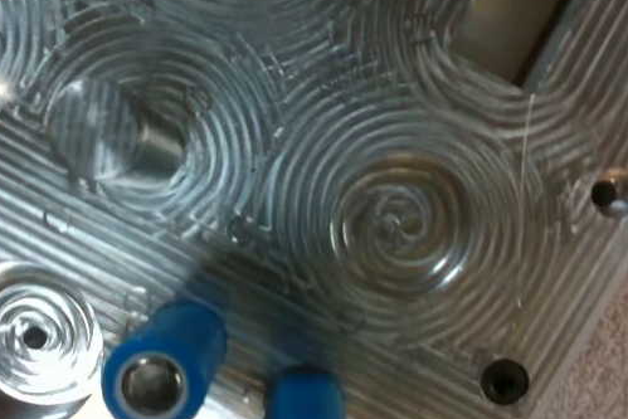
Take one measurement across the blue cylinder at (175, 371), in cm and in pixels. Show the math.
Actual span ≈ 1.7 cm
Edge pixels: (121, 344), (208, 388)
Apparent span = √((208 − 121)² + (388 − 344)²) = 97 px
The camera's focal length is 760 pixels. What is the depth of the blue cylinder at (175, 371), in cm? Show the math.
Distance from the camera = focal length × actual span / apparent span = 760 × 1.7 / 97 = 13.3 cm
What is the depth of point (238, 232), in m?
0.171
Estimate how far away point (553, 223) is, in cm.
17.0
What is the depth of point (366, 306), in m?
0.173
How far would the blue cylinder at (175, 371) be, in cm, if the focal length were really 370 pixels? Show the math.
Distance from the camera = focal length × actual span / apparent span = 370 × 1.7 / 97 = 6.5 cm
